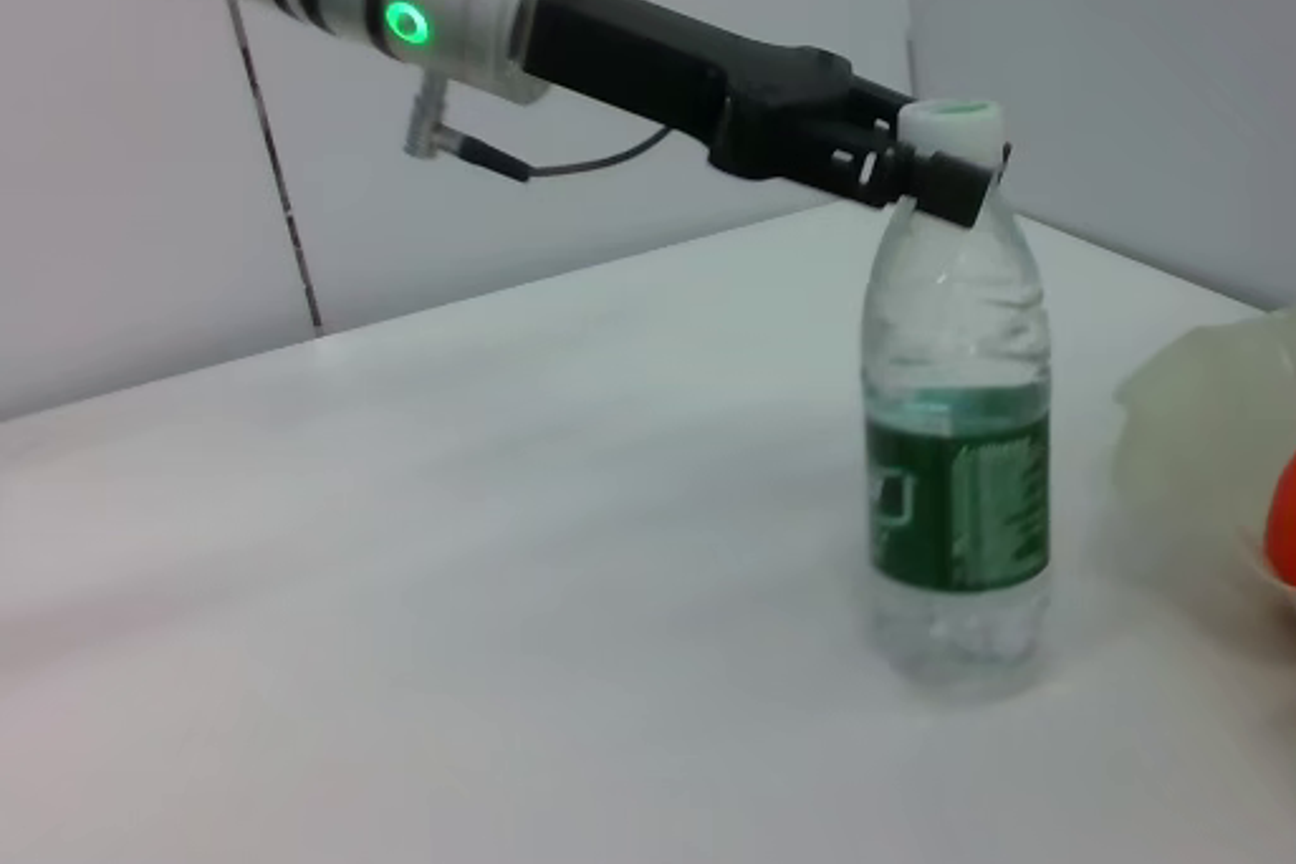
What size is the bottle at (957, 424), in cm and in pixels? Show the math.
True size ≈ 15.5 cm
Edge pixels: (957, 228), (957, 688)
Size in pixels = 688 − 228 = 460 px
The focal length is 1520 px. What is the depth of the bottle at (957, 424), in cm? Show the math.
Distance from the camera = focal length × true size / size in pixels = 1520 × 15.5 / 460 = 51.2 cm
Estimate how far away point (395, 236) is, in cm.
92.4
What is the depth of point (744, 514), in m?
0.64
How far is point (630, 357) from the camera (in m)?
0.81
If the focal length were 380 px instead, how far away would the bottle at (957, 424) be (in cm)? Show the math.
Distance from the camera = focal length × true size / size in pixels = 380 × 15.5 / 460 = 12.8 cm
